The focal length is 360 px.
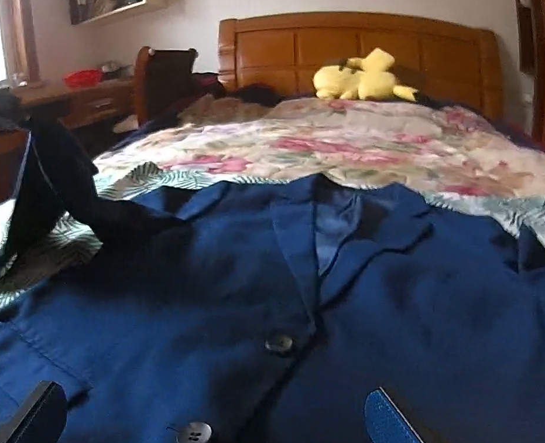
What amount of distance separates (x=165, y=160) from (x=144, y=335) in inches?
25.84

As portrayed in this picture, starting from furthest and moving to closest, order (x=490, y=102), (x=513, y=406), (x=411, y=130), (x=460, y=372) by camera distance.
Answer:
(x=490, y=102), (x=411, y=130), (x=460, y=372), (x=513, y=406)

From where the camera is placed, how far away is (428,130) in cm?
119.1

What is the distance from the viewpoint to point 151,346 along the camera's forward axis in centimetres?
22.9

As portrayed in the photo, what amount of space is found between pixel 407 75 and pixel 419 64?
0.09 m

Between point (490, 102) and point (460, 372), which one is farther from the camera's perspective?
point (490, 102)

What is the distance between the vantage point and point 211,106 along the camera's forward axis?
150.6 cm

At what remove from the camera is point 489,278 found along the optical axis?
0.964 feet

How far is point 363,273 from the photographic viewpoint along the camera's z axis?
1.006ft

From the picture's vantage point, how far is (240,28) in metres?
1.76

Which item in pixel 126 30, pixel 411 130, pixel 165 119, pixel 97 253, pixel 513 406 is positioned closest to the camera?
pixel 513 406

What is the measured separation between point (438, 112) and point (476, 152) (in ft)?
1.94

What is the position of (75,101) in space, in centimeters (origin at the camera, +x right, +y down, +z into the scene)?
(-88.0, -60.1, 144.3)

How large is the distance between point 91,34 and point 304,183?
2143mm

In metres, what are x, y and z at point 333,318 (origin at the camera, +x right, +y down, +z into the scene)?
(0.048, 0.073, 0.269)

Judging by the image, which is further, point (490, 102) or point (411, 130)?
point (490, 102)

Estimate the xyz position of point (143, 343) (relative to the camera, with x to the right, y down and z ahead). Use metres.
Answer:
(-0.090, 0.085, 0.230)

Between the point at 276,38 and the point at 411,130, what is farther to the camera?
the point at 276,38

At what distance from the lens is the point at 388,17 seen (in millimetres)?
1554

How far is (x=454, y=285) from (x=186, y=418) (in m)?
0.25

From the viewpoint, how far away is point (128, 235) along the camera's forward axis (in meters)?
0.38

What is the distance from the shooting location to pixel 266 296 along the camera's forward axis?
29.3 centimetres

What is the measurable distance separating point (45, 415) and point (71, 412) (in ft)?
0.37
